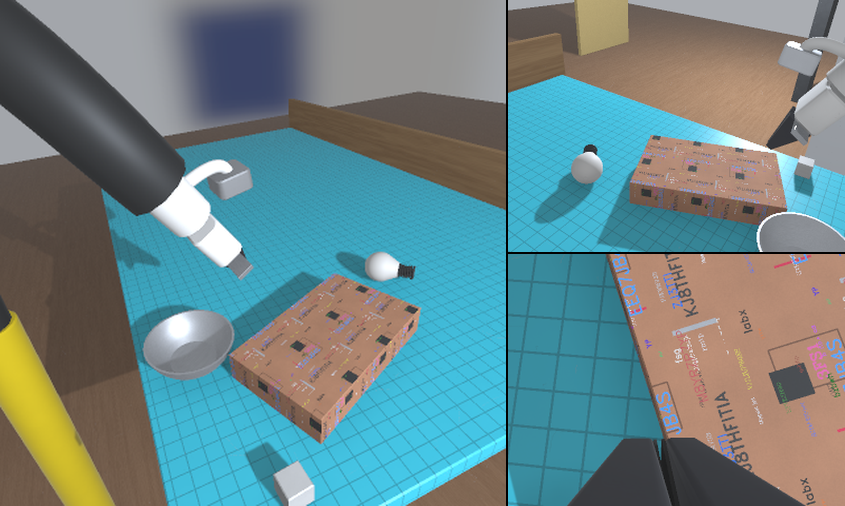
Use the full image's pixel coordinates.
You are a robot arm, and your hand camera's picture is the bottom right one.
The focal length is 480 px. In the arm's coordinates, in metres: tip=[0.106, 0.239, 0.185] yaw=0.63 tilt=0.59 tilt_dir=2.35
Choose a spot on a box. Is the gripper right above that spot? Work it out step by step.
Box: pixel (776, 284)
Spot straight below the gripper: (660, 470)
Offset right in the image ≈ 0.056 m
Offset up in the image ≈ 0.084 m
Image right, in the arm's axes = (cos(yaw), sin(yaw)) = (cos(0.63), sin(0.63)) = (0.808, 0.589)
Image up, in the arm's axes = (-sin(yaw), cos(yaw)) = (-0.589, 0.808)
Move = offset right * image right + offset up * image up = 0.056 * (0.808, 0.589) + 0.084 * (-0.589, 0.808) = (-0.004, 0.101) m
Target = tip + move = (0.106, 0.239) + (-0.004, 0.101) = (0.102, 0.340) m
Length of the move = sqrt((-0.004)^2 + 0.101^2) = 0.101 m
Lined up (within 0.02 m)? 0.101 >= 0.02, so no
